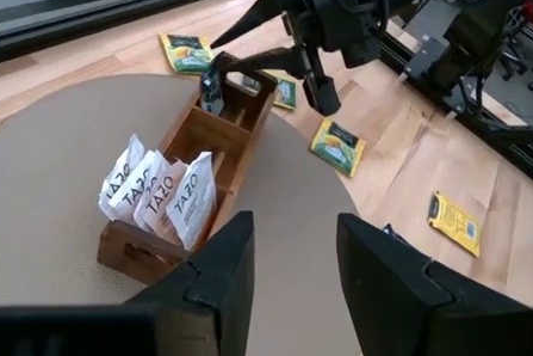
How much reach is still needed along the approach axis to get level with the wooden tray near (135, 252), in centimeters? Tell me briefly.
14.2 cm or so.
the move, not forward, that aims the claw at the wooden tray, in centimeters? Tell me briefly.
Roughly 10.2 cm to the left and 9.8 cm down.
